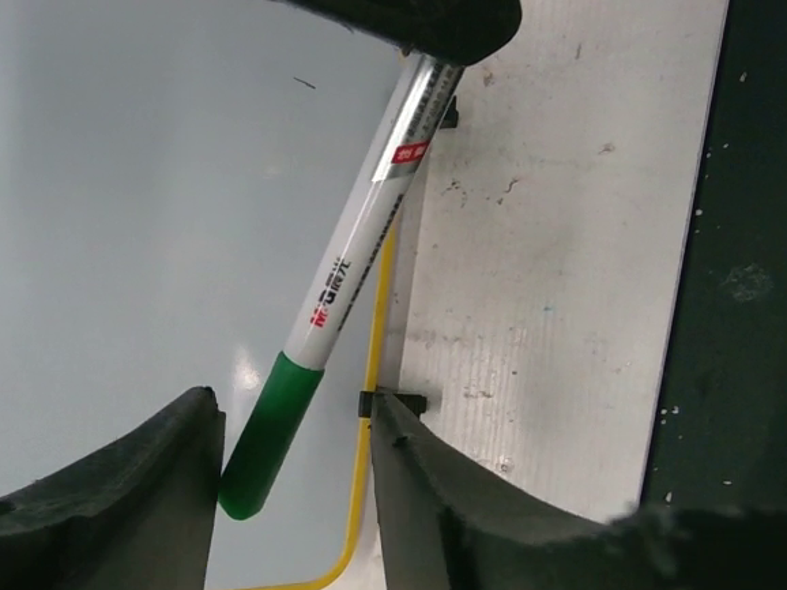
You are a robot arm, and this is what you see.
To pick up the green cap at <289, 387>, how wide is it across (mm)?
11
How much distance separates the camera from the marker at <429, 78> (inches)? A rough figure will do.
4
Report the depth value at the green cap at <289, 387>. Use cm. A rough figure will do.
13
